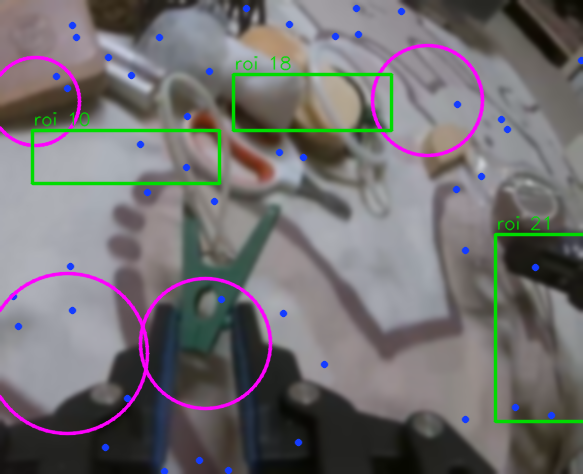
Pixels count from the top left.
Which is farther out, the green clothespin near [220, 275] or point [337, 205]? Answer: point [337, 205]
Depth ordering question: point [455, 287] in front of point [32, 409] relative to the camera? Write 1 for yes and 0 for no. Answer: 0
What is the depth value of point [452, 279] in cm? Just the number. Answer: 23.7
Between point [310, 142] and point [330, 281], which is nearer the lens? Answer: point [330, 281]
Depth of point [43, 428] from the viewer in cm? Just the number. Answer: 6.3
